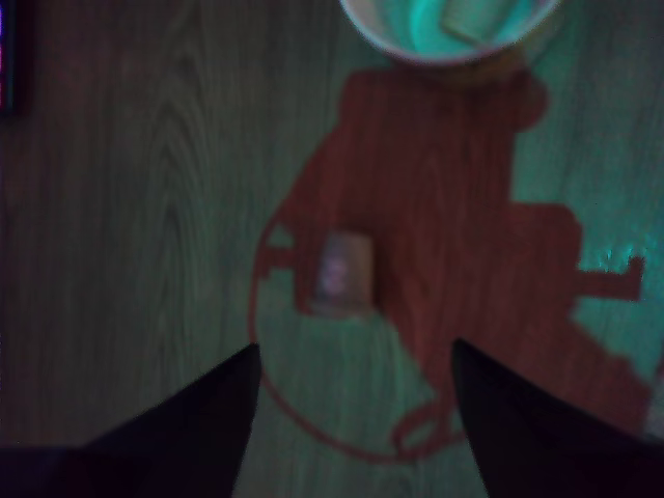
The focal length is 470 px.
**Longest side of the pale coffee capsule — how long?**
4.4 centimeters

**Please tell me whether the wood-grain table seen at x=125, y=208 or the pale coffee capsule is farther from the camera.**
the wood-grain table

**Not the length, the width: how wide is the pale coffee capsule?**
2.9 centimeters

